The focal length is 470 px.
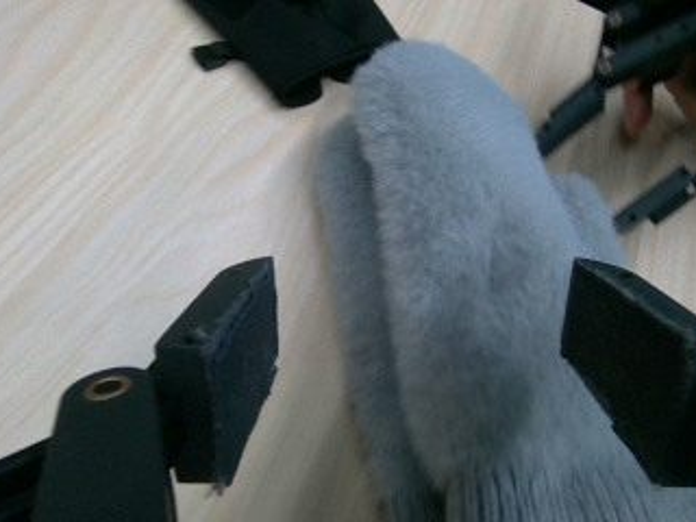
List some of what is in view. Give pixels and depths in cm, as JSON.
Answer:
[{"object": "mitten", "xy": [453, 283], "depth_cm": 14.4}]

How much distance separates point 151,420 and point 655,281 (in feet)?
0.798

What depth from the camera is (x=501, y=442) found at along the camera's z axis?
123 mm

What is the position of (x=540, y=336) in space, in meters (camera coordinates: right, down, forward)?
(0.056, 0.022, 0.134)

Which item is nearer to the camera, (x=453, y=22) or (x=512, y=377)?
(x=512, y=377)

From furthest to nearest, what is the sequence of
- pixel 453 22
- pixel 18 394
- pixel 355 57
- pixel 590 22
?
pixel 590 22, pixel 453 22, pixel 355 57, pixel 18 394

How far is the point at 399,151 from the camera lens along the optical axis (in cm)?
17.3

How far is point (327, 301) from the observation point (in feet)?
0.625

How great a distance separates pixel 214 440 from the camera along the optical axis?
0.072 metres

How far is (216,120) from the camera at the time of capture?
8.80 inches

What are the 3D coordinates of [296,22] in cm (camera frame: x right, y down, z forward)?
(-2.5, -11.8, 23.5)

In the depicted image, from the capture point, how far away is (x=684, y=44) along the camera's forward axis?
19.3 centimetres

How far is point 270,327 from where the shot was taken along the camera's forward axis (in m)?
0.100

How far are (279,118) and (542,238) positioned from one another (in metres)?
0.139

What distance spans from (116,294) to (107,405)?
126 mm

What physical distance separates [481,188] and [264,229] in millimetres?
91

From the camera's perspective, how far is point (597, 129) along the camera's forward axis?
10.69 inches

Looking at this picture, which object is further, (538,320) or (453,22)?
(453,22)
